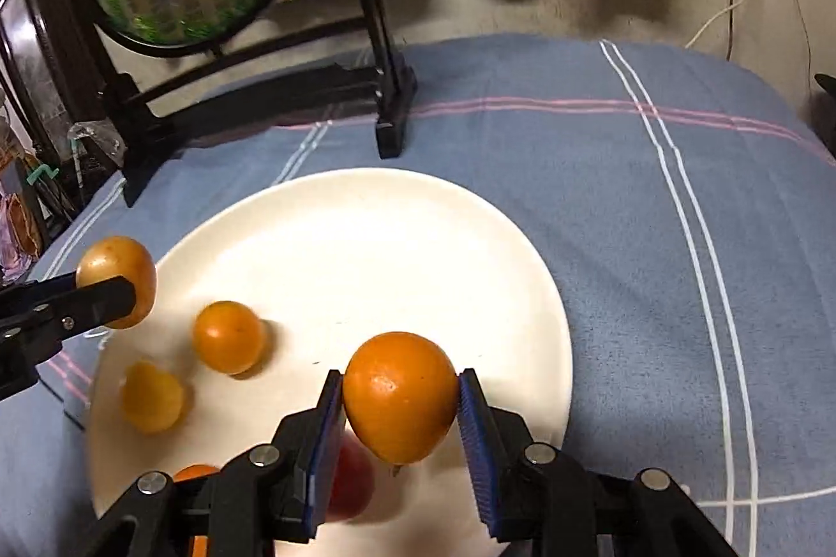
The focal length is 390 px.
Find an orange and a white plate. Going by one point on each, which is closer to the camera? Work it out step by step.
Orange: at (400, 387), depth ≈ 10.1 cm
White plate: at (339, 258), depth ≈ 22.5 cm
Depths: 10.1 < 22.5
Closer to the camera: orange
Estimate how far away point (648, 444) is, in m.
0.13
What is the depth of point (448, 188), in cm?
20.6
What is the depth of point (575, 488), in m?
0.06
